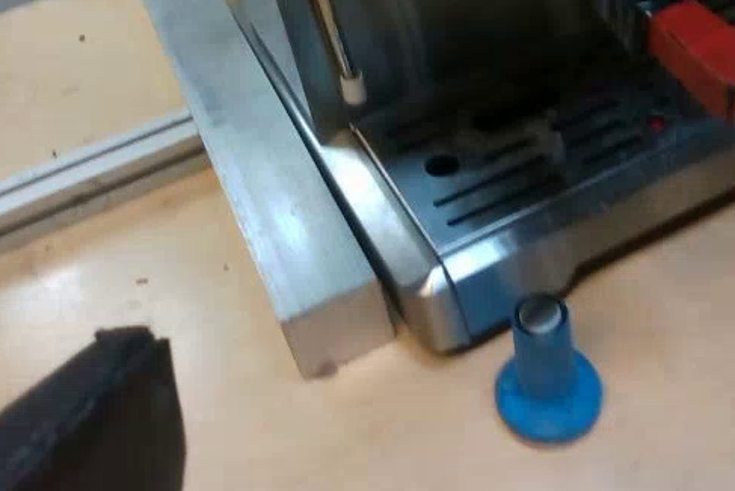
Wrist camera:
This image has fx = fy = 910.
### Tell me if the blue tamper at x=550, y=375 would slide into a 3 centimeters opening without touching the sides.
nope

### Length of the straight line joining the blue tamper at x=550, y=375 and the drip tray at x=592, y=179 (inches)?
4.3

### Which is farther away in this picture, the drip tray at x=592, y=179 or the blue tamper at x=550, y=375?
drip tray

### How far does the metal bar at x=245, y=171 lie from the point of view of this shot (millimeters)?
506

